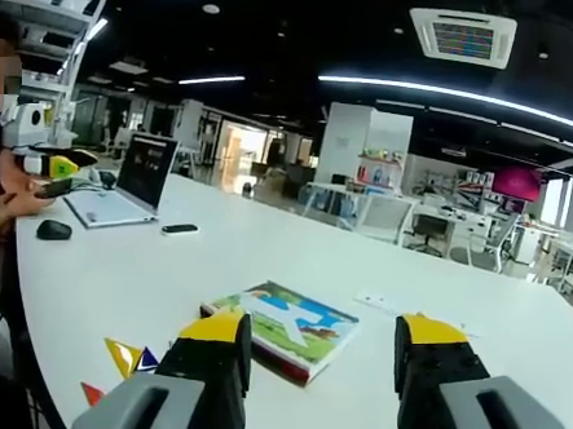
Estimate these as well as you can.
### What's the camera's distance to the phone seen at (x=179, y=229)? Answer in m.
0.754 meters

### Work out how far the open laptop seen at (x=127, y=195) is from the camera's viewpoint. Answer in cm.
89.0 centimeters

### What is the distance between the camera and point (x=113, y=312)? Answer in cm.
34.7 centimeters

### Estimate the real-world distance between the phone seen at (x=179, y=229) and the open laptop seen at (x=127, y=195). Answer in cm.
32.7 centimeters

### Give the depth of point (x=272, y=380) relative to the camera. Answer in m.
0.305 meters

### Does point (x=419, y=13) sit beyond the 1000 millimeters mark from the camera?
Yep

